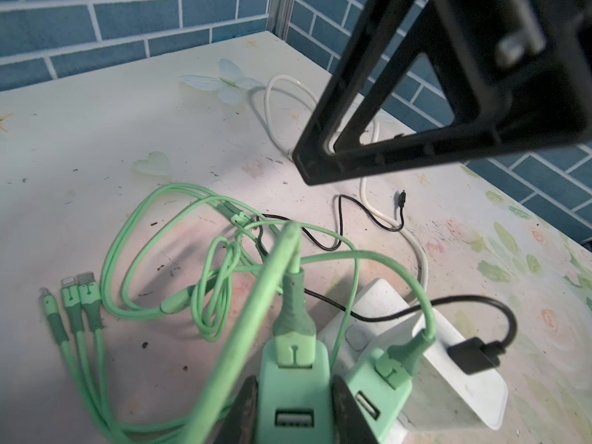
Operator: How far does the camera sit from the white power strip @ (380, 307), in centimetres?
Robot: 19.7
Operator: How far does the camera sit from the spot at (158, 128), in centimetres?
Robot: 28.3
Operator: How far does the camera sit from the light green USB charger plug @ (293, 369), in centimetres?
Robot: 8.2
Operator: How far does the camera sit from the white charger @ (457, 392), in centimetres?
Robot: 11.5
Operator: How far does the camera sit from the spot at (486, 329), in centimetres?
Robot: 25.8
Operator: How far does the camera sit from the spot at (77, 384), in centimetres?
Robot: 14.1
